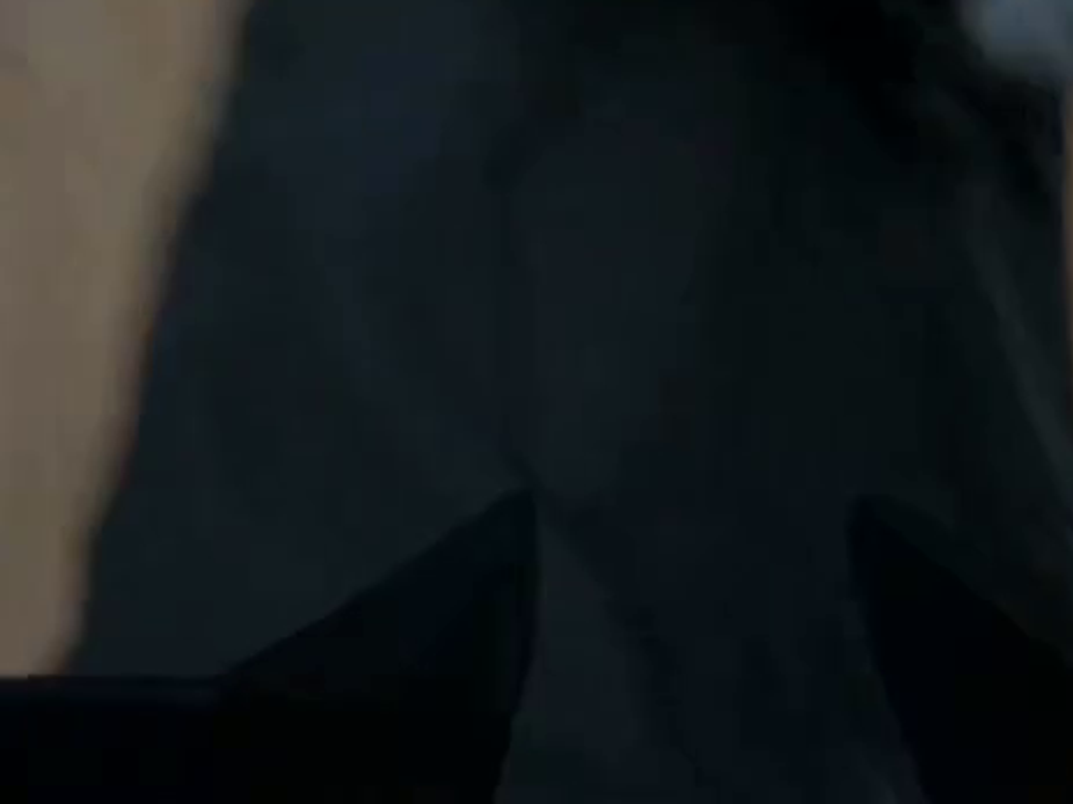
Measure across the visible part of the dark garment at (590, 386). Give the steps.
Actual size ≈ 32.6 cm
Edges: (144, 386), (1071, 386)
Apparent size = 1071 - 144 = 927 px
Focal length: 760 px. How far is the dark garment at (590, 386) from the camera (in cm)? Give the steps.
Distance from the camera = focal length * actual size / apparent size = 760 * 32.6 / 927 = 26.7 cm
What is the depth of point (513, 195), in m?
0.29
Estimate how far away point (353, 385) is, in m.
0.25
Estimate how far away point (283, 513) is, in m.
0.23
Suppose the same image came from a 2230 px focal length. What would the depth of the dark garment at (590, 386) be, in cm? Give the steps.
Distance from the camera = focal length * actual size / apparent size = 2230 * 32.6 / 927 = 78.4 cm
